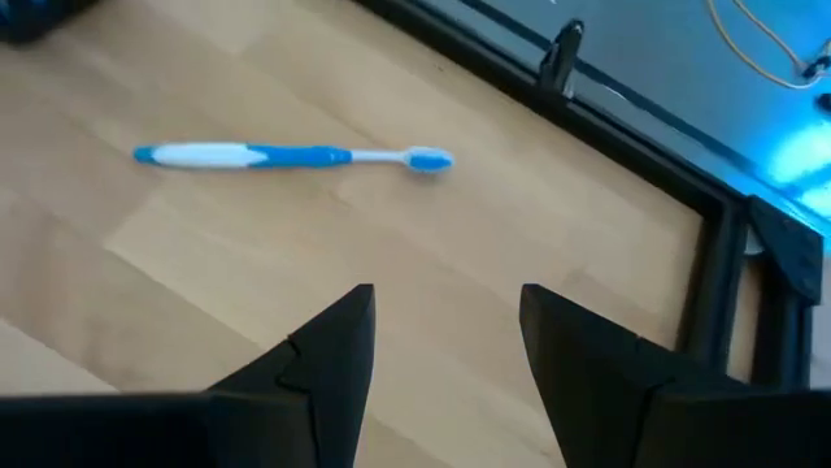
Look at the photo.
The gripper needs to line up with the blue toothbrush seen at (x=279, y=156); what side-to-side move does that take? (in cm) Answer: Left by 8.9 centimeters.
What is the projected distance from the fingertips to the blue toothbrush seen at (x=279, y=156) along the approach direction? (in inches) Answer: 5.8 inches.
